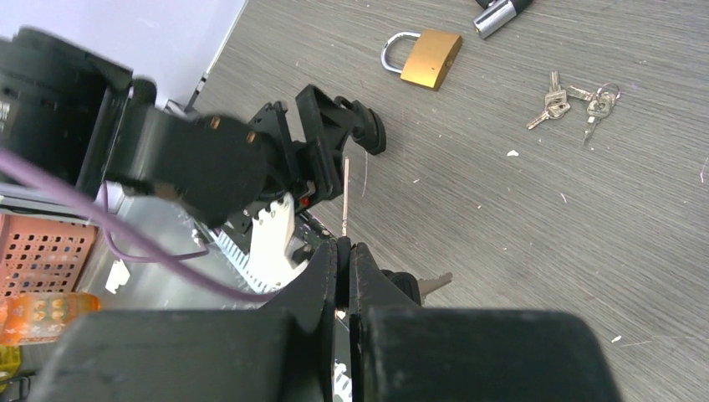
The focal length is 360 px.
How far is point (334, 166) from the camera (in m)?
0.296
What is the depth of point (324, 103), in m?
0.335
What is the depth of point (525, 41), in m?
0.379
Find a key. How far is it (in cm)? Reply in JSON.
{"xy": [554, 110], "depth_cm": 34.7}
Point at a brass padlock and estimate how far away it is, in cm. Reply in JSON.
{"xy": [436, 46], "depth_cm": 41.8}
